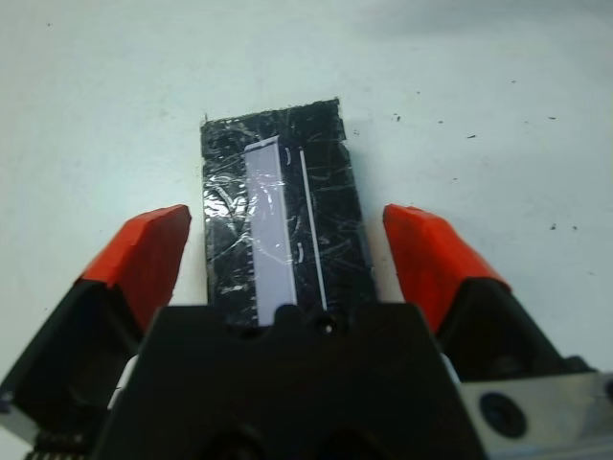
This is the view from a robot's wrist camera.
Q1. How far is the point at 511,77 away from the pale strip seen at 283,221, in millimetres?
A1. 133 mm.

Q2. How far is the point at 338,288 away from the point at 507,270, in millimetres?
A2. 69 mm.

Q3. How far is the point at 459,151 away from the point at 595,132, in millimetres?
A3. 61 mm.

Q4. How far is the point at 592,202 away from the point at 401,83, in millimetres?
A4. 96 mm.

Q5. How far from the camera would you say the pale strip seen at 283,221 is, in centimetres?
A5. 10.4 cm.

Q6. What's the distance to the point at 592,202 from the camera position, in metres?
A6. 0.114 m.

